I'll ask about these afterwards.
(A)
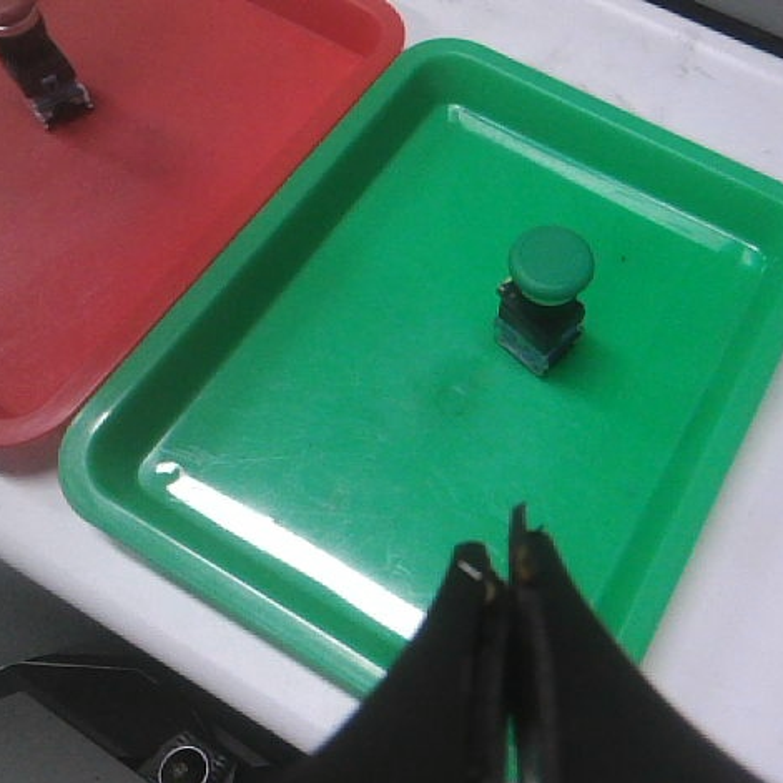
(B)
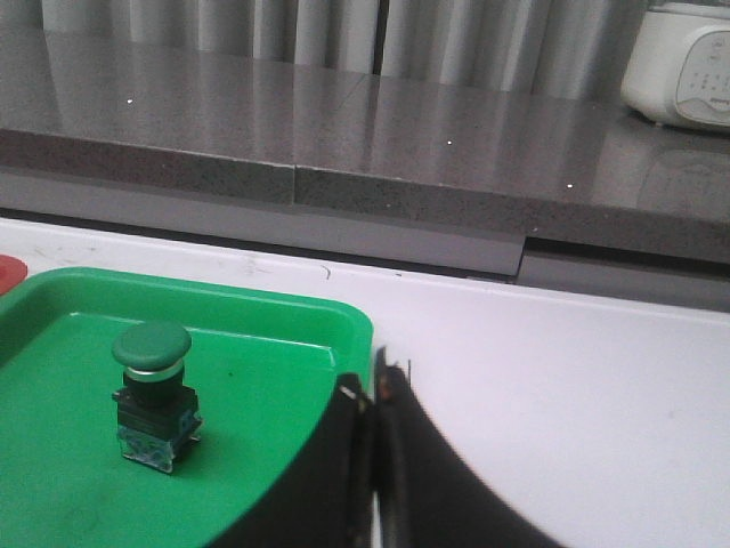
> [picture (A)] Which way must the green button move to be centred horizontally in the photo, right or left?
left
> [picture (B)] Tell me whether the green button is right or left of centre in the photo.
left
